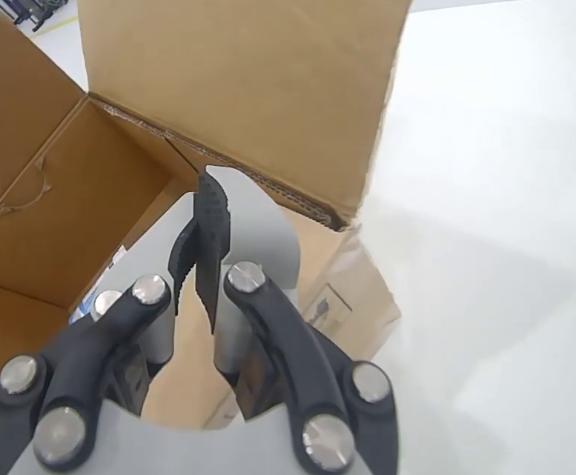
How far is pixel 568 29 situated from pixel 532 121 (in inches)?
4.09

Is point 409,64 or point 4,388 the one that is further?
point 409,64

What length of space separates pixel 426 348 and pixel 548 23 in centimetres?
31.1

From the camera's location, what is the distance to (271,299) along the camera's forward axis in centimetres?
8.4

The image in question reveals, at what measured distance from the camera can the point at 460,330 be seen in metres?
0.275

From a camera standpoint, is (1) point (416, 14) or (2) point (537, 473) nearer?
(2) point (537, 473)

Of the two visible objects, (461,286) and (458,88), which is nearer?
(461,286)

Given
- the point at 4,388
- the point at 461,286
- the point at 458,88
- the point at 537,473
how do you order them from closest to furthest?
the point at 4,388, the point at 537,473, the point at 461,286, the point at 458,88

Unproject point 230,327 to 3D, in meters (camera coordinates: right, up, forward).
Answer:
(-0.014, -0.022, 0.089)

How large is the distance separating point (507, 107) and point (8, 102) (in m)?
0.445

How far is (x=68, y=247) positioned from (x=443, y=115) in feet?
1.360

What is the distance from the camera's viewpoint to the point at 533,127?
0.309 m

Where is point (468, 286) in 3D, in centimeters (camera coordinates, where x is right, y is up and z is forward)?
(12.5, -3.3, 28.4)

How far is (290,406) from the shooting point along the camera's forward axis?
70 millimetres

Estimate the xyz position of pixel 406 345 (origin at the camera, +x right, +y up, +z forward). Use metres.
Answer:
(0.082, -0.075, 0.283)

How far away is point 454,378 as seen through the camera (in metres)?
0.264

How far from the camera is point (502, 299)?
0.272m

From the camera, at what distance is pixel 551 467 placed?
0.228m

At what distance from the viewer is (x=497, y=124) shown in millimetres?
322

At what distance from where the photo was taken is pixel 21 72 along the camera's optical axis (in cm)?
26.9

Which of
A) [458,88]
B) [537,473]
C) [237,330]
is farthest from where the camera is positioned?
[458,88]

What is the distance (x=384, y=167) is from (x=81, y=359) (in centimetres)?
32.5

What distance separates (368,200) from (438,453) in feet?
0.627
